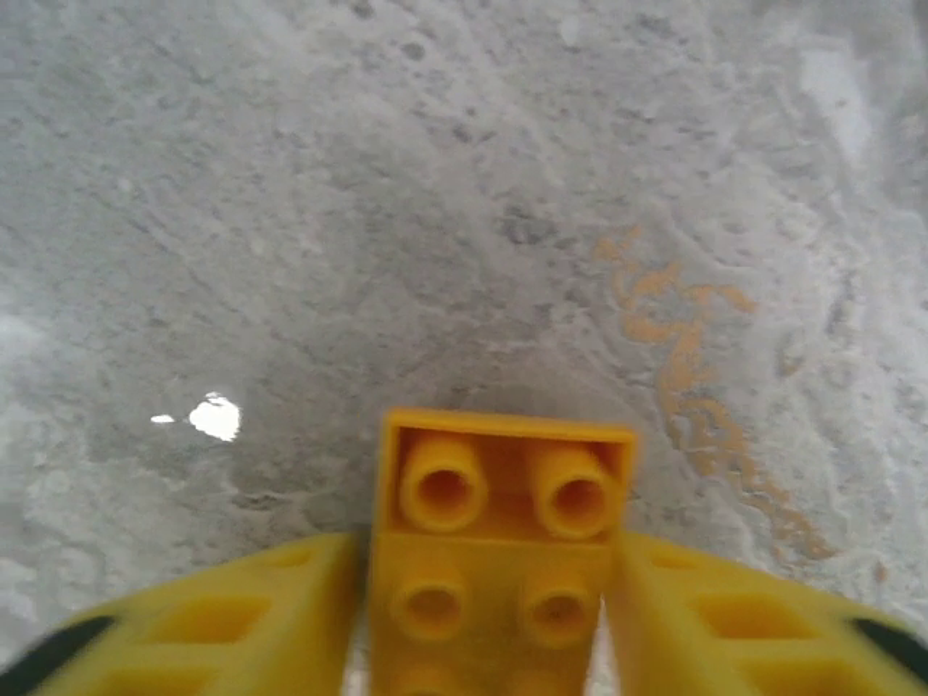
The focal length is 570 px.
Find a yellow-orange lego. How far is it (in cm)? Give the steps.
Pixel: (500, 506)
Edges: (373, 548), (608, 571)
Size in the image = √((608 - 373)² + (571 - 548)²) = 236 px
Actual size ≈ 3.2 cm
Distance from the camera = focal length · actual size / size in the image = 570 · 3.2 / 236 = 7.7 cm
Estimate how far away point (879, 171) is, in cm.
8.4
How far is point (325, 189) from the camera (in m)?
0.079
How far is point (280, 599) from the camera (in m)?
0.068
